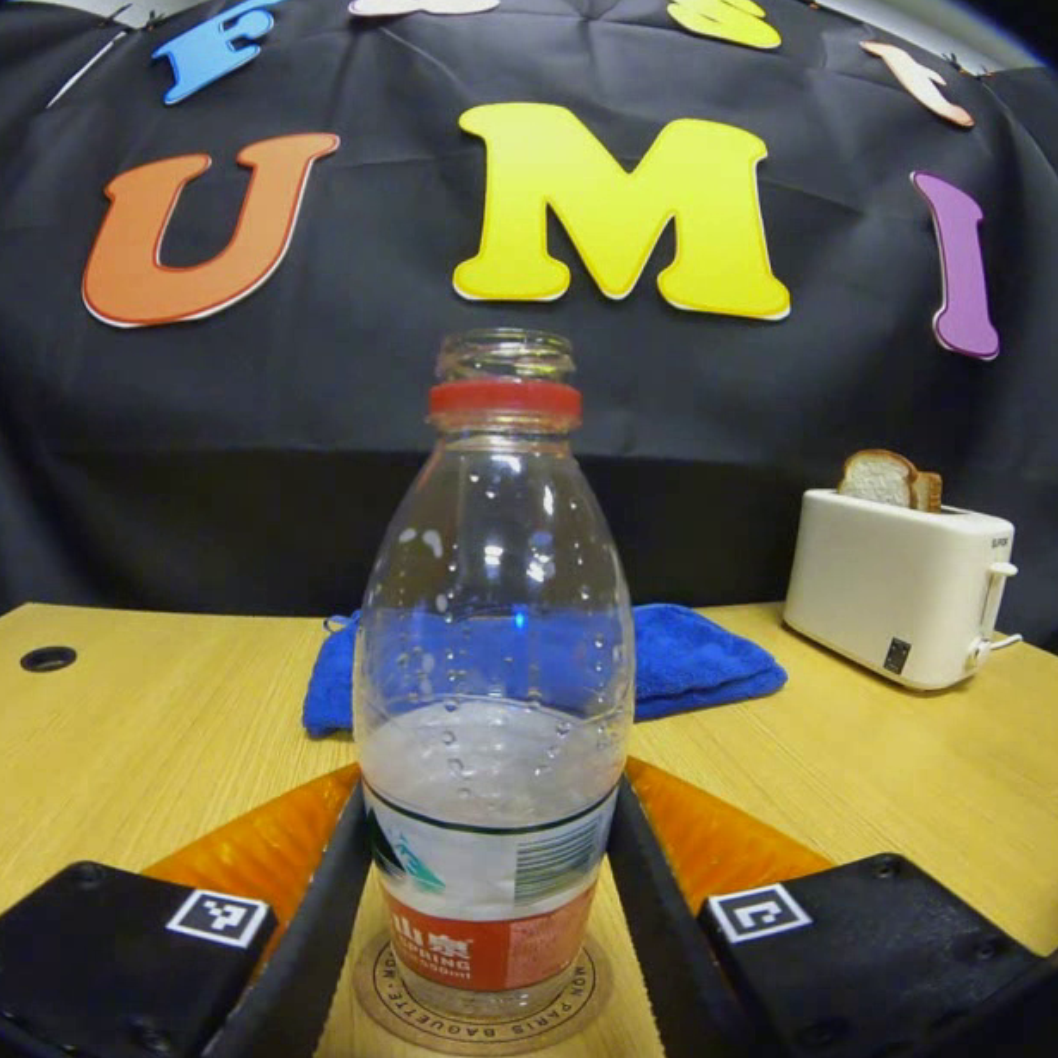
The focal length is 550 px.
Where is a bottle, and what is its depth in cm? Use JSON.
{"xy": [496, 658], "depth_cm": 9.4}
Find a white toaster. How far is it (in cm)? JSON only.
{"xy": [902, 572], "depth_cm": 34.4}
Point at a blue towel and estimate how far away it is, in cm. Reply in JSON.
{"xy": [702, 670], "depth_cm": 36.1}
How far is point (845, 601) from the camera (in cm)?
40.5
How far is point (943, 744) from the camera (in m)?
0.26
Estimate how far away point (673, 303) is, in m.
0.45
